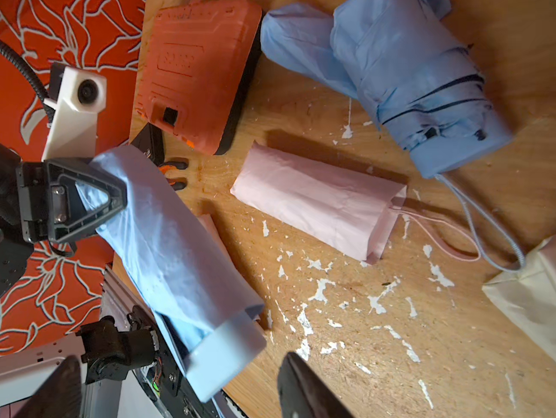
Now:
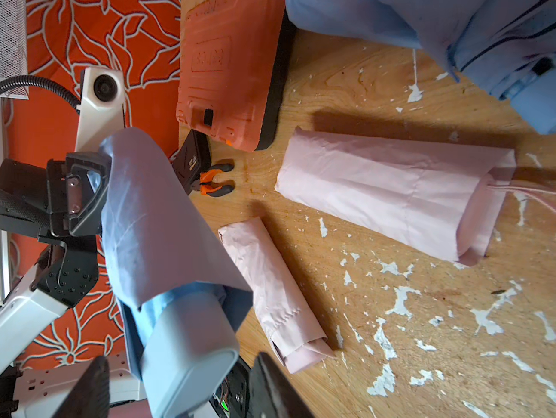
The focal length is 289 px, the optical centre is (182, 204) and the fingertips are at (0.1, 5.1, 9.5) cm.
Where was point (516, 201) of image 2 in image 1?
[403, 221]
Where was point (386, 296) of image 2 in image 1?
[310, 286]
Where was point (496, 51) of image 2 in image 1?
[405, 116]
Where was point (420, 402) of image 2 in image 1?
[326, 366]
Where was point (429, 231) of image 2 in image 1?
[350, 238]
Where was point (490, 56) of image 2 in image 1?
[402, 119]
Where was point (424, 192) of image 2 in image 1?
[350, 208]
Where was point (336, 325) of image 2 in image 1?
[268, 309]
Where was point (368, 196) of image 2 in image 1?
[310, 206]
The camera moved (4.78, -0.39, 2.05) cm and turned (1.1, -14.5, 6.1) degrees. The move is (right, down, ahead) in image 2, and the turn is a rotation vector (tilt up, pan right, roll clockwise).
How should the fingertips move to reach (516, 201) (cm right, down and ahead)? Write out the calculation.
Same point in image 1: (403, 221)
Lens distortion: small
Corrected for the turn = (403, 221) rotated by (-1.1, 14.5, -6.1) degrees = (552, 197)
Shift in x = 552 - 516 = 36 px
Pixels from centre = 552 - 182 = 370 px
Depth = (focal length × move right - pixels from centre × move ahead) / shift = (289 × 4.78 - 370 × 2.05) / 36 = (1381.42 - 758.5) / 36 = 622.92 / 36 = 17.3 cm
Right of the camera = (x - centre x) × depth / focal length = (516 - 182) × 17.3 / 289 = 20.0 cm
Down from the camera = (y - centre y) × depth / focal length = (201 - 204) × 17.3 / 289 = -0.2 cm
From the fingertips = (right, down, depth) - fingertips = (20.0, -0.2, 17.3) - (0.1, 5.1, 9.5) = (19.9, -5.3, 7.8) cm
Between the fingers? no
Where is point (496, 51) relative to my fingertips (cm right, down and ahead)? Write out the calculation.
Same point in image 1: (405, 116)
Lens distortion: small
Corrected for the turn = (405, 116) rotated by (-1.1, 14.5, -6.1) degrees = (536, 64)
Shift in x = 536 - 496 = 40 px
Pixels from centre = 536 - 182 = 354 px
Depth = (focal length × move right - pixels from centre × move ahead) / shift = (289 × 4.78 - 354 × 2.05) / 40 = (1381.42 - 725.7) / 40 = 655.72 / 40 = 16.4 cm
Right of the camera ≈ 17.9 cm
Down from the camera ≈ -8.1 cm
From the fingertips = (right, down, depth) - fingertips = (17.9, -8.1, 16.4) - (0.1, 5.1, 9.5) = (17.8, -13.2, 6.9) cm
Between the fingers? no
